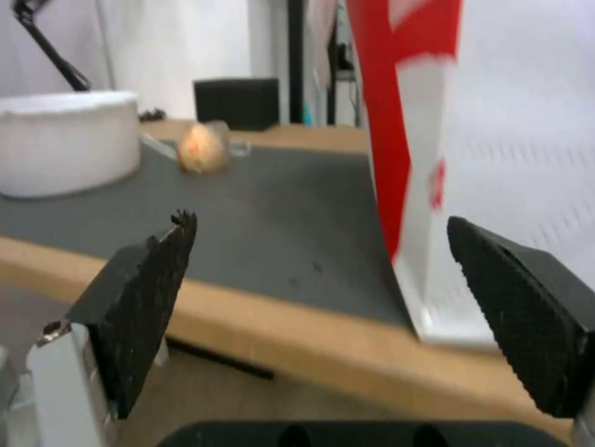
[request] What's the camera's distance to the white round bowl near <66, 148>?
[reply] ~424 mm
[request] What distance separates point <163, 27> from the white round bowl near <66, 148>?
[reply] ~651 mm
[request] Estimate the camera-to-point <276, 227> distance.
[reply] ~353 mm
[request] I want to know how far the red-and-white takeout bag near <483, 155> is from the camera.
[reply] ~170 mm
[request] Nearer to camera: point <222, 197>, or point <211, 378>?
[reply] point <222, 197>
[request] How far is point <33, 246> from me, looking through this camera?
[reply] ~342 mm
